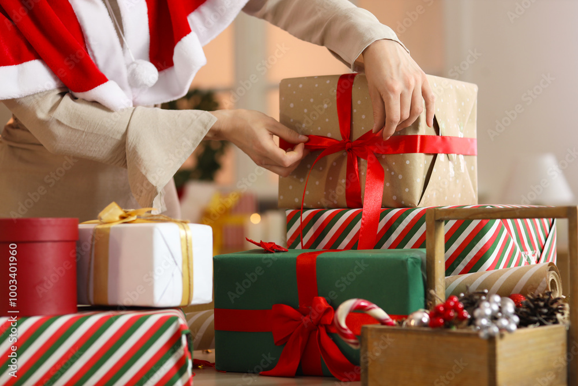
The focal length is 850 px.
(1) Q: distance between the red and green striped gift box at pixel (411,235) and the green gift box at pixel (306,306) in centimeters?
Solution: About 22.5 cm.
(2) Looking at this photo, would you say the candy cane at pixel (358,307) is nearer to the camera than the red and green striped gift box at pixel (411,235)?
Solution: Yes
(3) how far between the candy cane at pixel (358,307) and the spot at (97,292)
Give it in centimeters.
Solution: Estimated: 32.9 cm.
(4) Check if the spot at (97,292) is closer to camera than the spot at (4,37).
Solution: Yes
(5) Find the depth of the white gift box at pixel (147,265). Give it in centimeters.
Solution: The white gift box at pixel (147,265) sits about 105.0 cm away.
